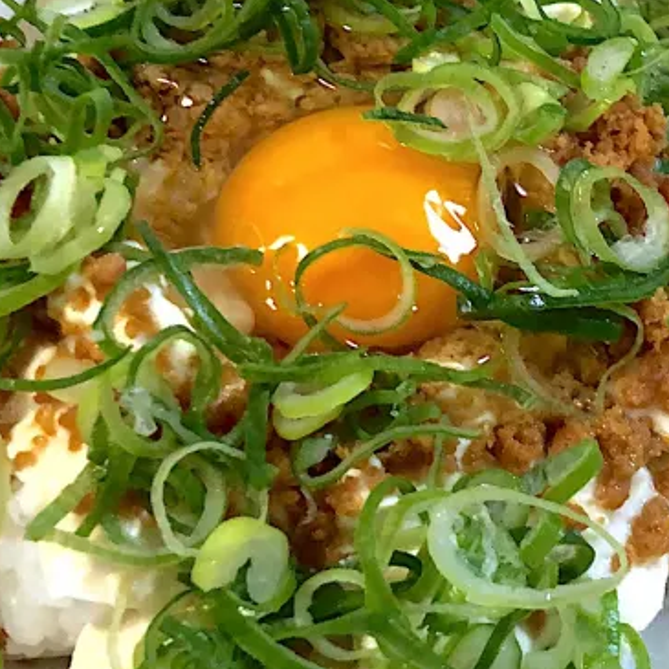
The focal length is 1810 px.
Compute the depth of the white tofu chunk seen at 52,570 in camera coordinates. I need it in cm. 24.3 cm
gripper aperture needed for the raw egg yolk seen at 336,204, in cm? 4.0 cm
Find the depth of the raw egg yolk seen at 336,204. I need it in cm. 27.5 cm
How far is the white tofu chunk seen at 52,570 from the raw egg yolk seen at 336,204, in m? 0.067 m
